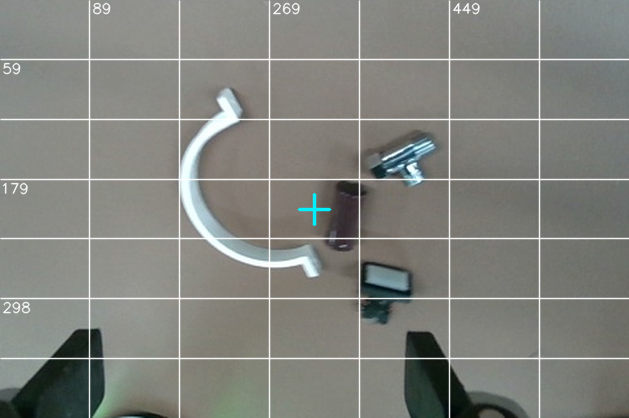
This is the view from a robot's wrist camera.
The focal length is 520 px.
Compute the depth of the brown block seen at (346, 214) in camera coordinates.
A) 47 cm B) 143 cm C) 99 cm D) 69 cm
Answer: A) 47 cm
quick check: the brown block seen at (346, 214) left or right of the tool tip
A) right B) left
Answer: A) right
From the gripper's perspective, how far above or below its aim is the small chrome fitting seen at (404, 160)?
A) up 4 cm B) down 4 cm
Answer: A) up 4 cm
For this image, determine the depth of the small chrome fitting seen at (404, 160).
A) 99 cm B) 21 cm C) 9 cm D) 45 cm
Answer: D) 45 cm
